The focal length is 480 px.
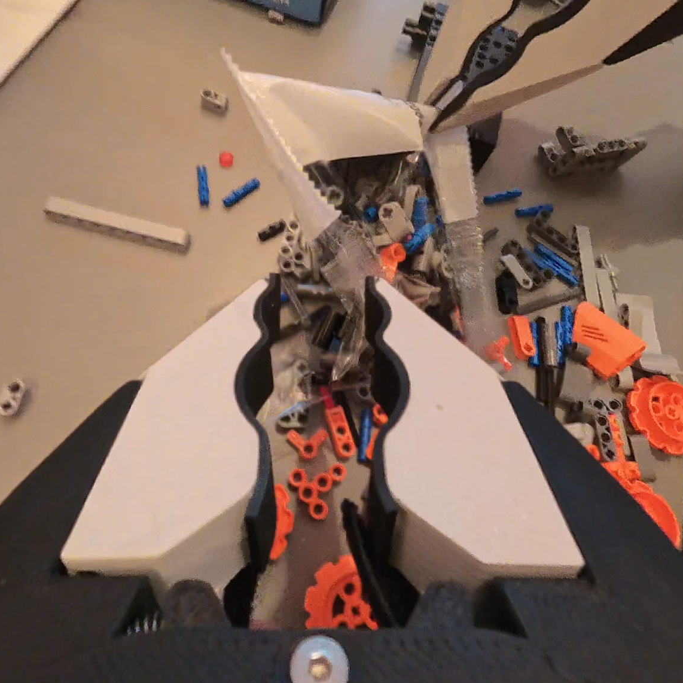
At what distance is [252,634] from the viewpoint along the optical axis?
5.2cm

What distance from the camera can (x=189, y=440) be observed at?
80 mm

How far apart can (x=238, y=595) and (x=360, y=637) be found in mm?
164

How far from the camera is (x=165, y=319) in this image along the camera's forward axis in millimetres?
230

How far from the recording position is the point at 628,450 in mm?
250

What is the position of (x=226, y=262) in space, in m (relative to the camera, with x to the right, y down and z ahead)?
(-0.061, -0.041, 0.247)

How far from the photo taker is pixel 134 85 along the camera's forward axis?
27.5cm

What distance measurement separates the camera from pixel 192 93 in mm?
281

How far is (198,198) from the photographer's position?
257mm

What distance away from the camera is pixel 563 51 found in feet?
0.547

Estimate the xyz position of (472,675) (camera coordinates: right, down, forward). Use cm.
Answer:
(1.3, 3.4, 5.0)

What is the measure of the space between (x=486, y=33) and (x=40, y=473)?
0.635 ft

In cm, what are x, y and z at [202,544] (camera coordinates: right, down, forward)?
(-1.9, 2.8, 6.5)

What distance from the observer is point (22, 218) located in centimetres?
23.3
